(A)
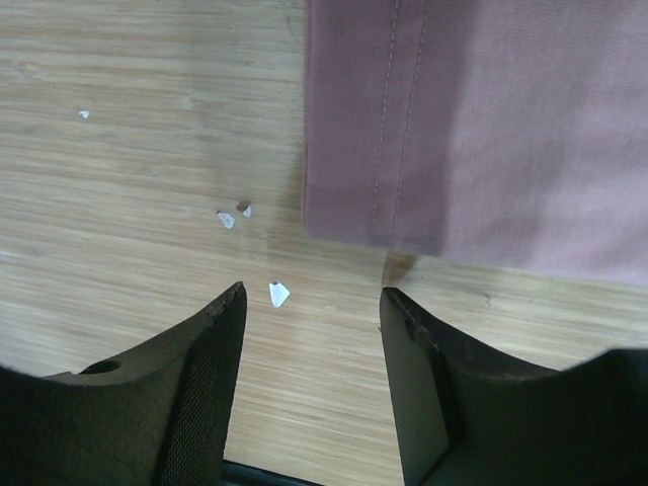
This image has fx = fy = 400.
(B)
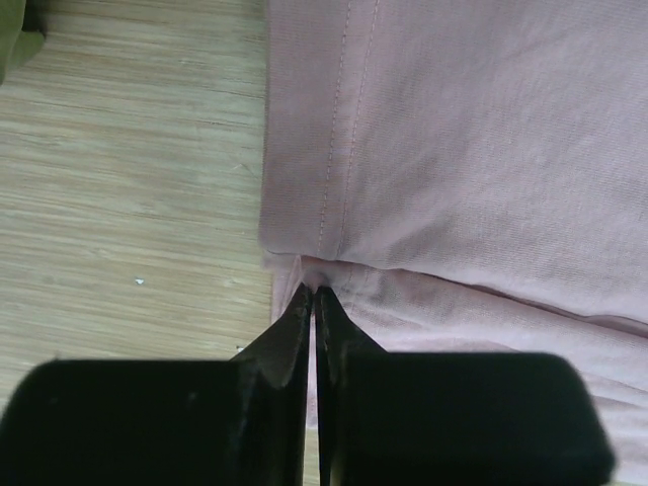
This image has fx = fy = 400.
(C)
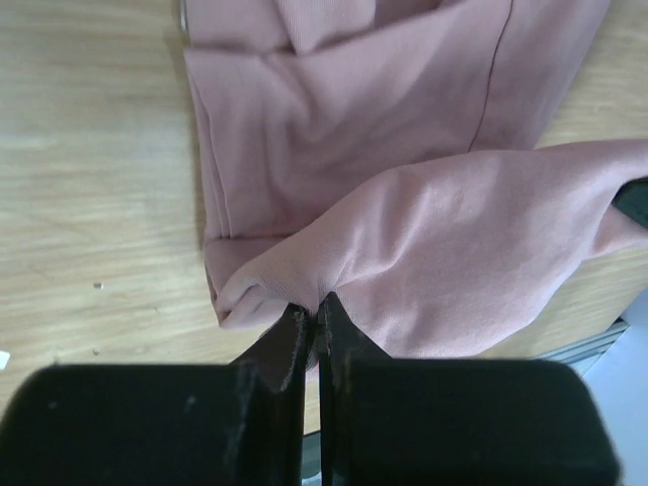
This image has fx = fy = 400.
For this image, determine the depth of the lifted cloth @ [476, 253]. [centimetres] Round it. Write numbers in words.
Eighteen centimetres.
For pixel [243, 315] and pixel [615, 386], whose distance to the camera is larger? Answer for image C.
Pixel [615, 386].
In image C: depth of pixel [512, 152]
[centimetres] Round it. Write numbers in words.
Eighteen centimetres.
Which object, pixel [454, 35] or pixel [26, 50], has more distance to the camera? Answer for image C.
Pixel [454, 35].
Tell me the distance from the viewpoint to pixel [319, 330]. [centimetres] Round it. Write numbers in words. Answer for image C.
Ten centimetres.
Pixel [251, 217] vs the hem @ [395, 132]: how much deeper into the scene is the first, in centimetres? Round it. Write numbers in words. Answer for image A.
Three centimetres.
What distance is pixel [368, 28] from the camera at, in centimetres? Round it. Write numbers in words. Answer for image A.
Ten centimetres.
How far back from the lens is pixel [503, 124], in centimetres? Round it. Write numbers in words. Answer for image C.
Twenty-four centimetres.
